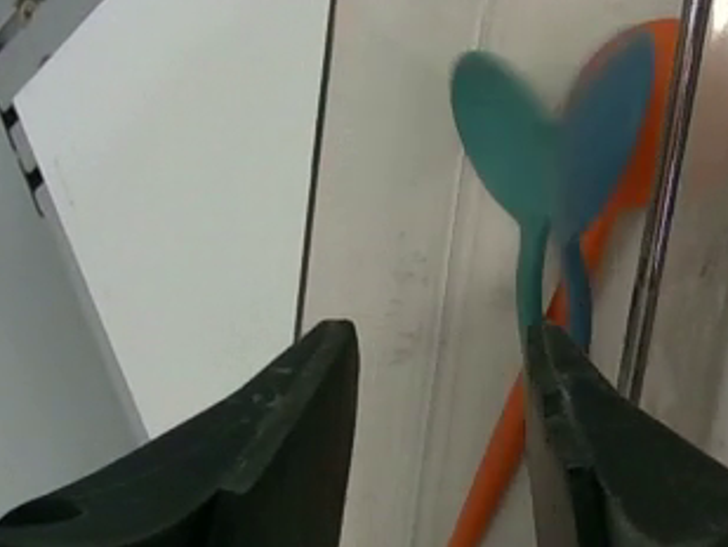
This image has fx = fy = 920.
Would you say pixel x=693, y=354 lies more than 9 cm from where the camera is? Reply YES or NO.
YES
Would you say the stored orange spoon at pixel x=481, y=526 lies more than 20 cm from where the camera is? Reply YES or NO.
YES
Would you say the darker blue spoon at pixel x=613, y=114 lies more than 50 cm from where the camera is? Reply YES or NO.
NO
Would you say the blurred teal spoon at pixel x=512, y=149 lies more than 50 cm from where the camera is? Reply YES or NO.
NO
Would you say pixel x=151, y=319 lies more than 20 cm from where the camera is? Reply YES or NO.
YES
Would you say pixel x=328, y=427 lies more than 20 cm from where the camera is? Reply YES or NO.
NO
